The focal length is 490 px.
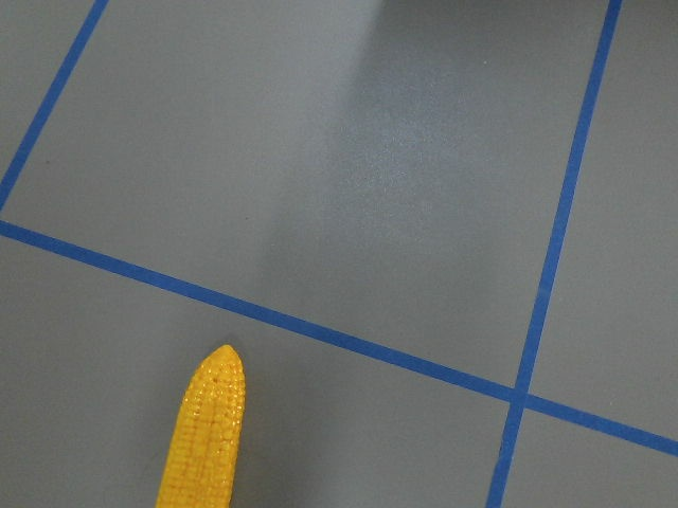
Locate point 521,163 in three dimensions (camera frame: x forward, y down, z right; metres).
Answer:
(0.378, -0.069, 0.141)

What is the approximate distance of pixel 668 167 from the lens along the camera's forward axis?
384 mm

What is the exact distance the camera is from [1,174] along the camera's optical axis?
356mm

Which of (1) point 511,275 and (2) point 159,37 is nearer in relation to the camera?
(1) point 511,275

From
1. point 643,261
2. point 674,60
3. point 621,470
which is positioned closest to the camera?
point 621,470

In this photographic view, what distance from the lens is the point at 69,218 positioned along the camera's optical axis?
1.155ft

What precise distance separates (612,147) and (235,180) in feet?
0.967

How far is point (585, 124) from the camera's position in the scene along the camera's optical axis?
15.21 inches

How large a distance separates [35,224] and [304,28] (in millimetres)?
252

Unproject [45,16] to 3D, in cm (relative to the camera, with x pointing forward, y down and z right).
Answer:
(38.2, -18.6, -23.1)

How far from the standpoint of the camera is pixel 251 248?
35.5cm

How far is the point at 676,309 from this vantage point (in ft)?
1.189

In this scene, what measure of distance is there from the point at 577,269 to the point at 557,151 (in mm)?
93

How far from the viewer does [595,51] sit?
1.316 ft

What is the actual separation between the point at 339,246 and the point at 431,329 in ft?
0.294

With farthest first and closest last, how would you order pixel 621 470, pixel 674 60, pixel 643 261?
1. pixel 674 60
2. pixel 643 261
3. pixel 621 470

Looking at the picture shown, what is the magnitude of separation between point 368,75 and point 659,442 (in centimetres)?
34.4

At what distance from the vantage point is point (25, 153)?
0.360 meters

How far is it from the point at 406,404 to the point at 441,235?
125 mm

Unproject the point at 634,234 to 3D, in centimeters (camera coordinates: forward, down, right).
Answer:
(37.1, -1.4, 22.5)

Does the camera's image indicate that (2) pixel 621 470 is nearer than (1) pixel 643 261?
Yes

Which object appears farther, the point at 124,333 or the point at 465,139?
the point at 465,139

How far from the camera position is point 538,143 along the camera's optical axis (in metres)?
0.382
